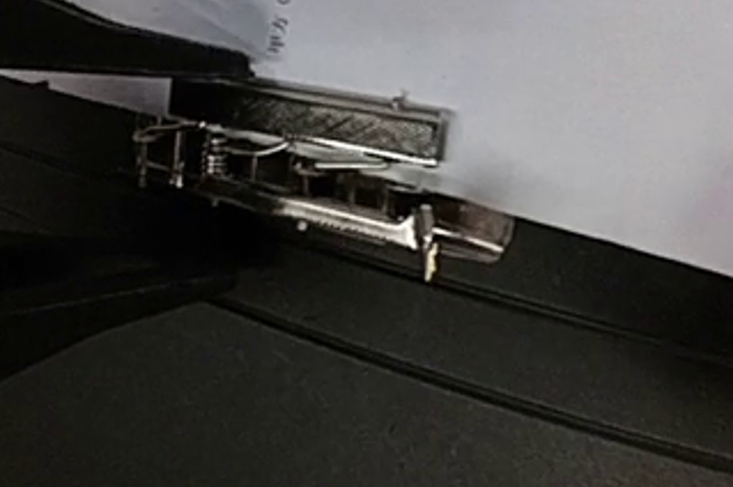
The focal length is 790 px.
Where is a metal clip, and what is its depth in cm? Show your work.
Position in the image: (311, 159)
Endpoints: (307, 230), (351, 97)
Span in pixels = sqrt((351 - 307)**2 + (230 - 97)**2) = 140 px
Actual span ~ 2.9 cm
Depth = focal length * actual span / span in pixels = 790 * 2.9 / 140 = 16.4 cm
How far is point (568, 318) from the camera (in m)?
0.145
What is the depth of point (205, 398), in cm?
18.2
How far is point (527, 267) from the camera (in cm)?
14.8
